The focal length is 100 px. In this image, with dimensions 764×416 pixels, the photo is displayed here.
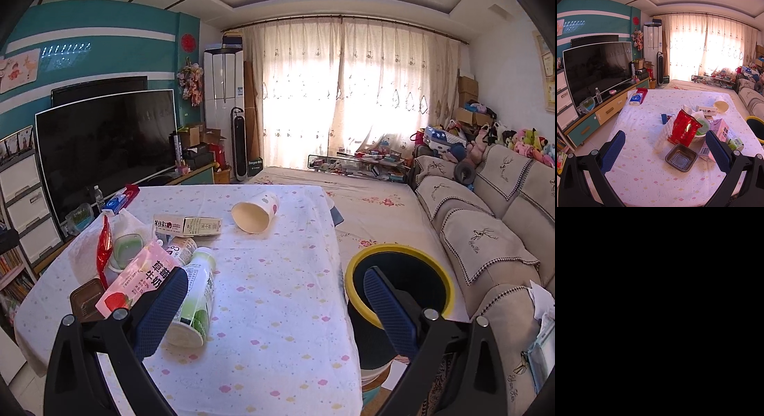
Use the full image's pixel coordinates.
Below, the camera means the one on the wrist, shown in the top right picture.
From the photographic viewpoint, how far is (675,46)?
100.33 inches

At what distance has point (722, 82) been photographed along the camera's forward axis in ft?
7.314

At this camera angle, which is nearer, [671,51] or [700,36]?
[700,36]

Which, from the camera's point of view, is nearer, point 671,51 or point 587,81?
point 587,81

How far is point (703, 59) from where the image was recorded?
8.077ft

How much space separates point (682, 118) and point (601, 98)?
4.403ft

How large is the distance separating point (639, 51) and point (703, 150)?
2713 mm

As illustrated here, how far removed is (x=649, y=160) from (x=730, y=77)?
9.598 feet

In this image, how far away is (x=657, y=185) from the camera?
0.572 ft

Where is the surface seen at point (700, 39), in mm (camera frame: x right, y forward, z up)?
(1113, 2178, 1837)

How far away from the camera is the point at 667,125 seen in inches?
9.81

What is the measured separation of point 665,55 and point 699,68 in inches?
42.90

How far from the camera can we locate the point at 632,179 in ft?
0.602

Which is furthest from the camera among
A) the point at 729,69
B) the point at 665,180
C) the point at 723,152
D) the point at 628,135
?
the point at 729,69

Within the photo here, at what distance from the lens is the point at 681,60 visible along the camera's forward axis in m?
2.691

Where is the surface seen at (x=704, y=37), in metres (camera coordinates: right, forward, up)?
(1.224, 2.102, 1.880)

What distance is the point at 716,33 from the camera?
6.146ft
